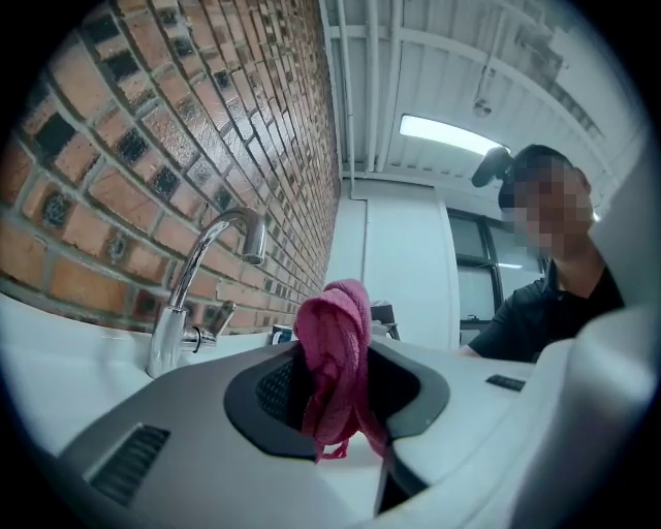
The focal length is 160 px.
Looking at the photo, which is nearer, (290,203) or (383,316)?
(383,316)

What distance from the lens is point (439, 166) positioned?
172.7cm

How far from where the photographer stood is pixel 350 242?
1732 millimetres

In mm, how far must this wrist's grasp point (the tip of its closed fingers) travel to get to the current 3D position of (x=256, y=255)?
104

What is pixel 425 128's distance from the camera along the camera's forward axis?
1.04m

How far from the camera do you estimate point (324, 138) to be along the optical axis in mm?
929

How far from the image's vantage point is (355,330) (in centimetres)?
7.9

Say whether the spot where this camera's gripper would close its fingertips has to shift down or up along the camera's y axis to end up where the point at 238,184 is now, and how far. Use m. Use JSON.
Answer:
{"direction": "up", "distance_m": 0.242}

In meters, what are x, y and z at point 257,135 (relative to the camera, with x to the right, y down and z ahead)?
(-0.207, -0.350, 0.339)

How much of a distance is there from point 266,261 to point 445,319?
5.516 ft

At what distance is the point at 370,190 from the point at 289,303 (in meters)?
1.84

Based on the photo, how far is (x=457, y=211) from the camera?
7.084 ft

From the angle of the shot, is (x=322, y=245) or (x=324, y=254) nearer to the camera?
(x=322, y=245)

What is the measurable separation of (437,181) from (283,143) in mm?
2188

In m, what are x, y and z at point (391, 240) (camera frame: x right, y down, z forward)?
(0.671, -0.241, 1.683)

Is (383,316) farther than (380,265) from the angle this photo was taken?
No

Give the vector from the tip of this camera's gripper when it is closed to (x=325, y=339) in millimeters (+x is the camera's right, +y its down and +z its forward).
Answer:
(-12, -11, -30)

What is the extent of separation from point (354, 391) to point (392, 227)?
1865 millimetres

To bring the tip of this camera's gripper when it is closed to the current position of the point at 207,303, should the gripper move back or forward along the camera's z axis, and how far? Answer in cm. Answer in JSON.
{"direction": "forward", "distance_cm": 17.0}

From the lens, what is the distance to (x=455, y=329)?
4.116 feet

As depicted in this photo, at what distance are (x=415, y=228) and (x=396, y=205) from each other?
1.327ft

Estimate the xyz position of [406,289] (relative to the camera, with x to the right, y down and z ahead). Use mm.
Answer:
(749, 286, 1477)

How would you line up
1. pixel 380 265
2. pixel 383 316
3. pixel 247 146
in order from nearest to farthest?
pixel 383 316 < pixel 247 146 < pixel 380 265

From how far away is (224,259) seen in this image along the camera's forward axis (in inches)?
12.78

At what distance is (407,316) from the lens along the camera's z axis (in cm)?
137.8

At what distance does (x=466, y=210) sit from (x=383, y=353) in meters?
3.15

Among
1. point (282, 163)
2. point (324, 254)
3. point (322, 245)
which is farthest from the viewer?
point (324, 254)
